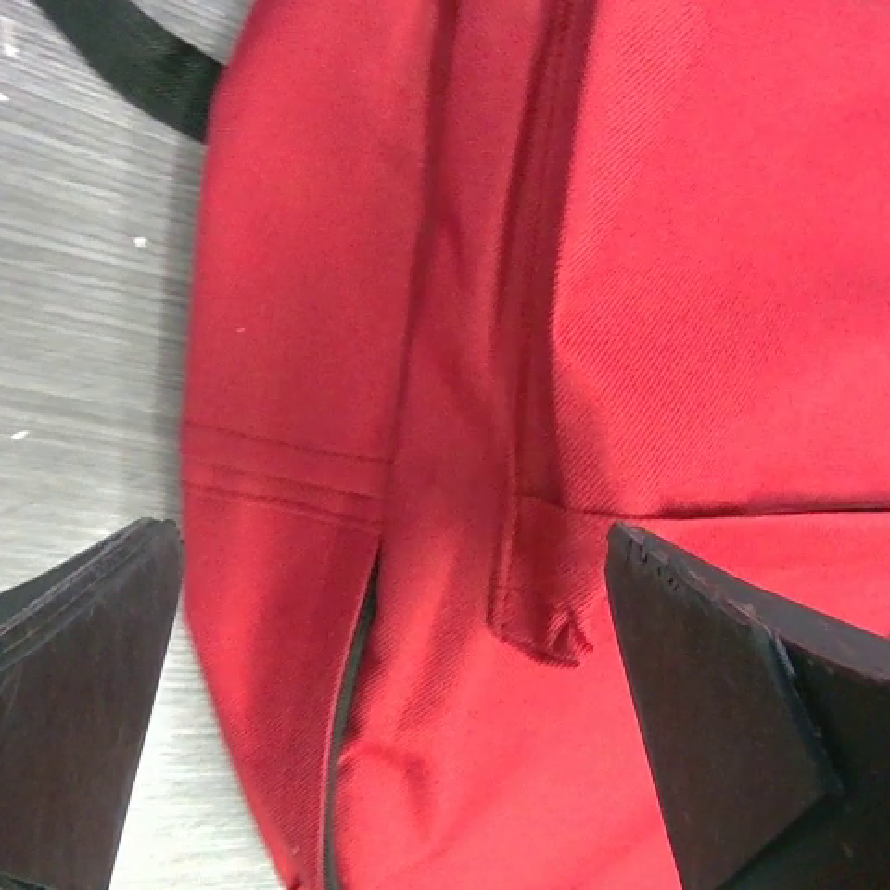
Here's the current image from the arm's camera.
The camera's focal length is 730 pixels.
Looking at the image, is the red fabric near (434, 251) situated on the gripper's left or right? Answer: Right for the red fabric near (434, 251).
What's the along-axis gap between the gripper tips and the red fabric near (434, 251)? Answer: 9.9 cm ahead.
